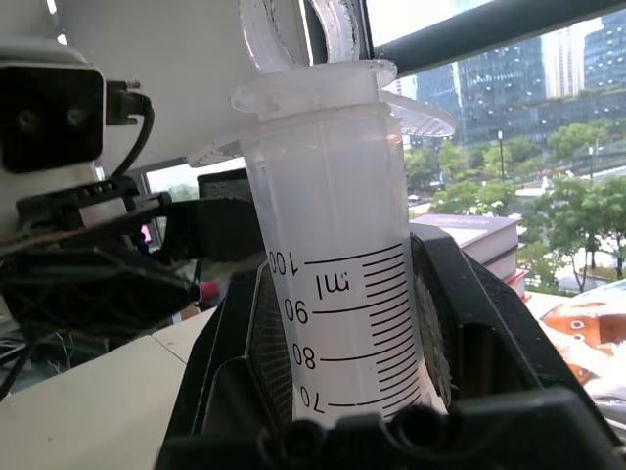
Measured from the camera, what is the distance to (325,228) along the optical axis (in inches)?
3.02

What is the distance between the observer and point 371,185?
3.07 inches

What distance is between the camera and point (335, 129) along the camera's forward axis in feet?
0.24

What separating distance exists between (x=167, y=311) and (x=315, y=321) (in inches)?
1.75

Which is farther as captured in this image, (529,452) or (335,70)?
(335,70)

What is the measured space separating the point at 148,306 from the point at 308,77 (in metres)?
0.07

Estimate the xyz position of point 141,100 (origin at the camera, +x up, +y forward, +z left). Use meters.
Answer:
(0.058, 0.167, 0.072)

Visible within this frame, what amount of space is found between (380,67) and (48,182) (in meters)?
0.12

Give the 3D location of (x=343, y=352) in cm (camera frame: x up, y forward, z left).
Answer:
(-2.5, 8.2, -0.7)

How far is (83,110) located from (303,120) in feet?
0.36

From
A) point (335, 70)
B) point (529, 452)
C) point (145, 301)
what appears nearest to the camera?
point (529, 452)

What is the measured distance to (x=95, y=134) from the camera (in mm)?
142

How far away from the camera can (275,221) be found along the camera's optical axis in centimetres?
8.1

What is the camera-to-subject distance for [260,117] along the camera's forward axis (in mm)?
80

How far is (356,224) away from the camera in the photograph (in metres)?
0.08

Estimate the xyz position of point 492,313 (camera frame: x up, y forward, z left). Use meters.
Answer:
(-0.013, 0.062, -0.029)

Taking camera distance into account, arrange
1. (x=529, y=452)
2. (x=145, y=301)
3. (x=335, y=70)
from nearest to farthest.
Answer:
(x=529, y=452) < (x=335, y=70) < (x=145, y=301)

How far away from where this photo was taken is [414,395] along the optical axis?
0.09 metres

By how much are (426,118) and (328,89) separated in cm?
2.3

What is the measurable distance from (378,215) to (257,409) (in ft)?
0.14

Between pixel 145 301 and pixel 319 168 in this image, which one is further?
pixel 145 301

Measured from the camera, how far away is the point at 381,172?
0.08m

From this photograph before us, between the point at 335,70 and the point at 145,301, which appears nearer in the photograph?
the point at 335,70
